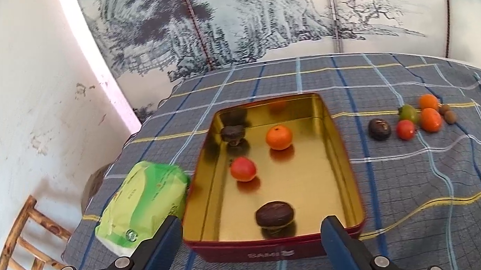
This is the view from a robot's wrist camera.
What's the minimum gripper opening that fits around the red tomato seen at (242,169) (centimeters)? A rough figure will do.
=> My estimate is 3cm.
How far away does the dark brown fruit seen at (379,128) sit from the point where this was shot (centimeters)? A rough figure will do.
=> Looks like 27cm.
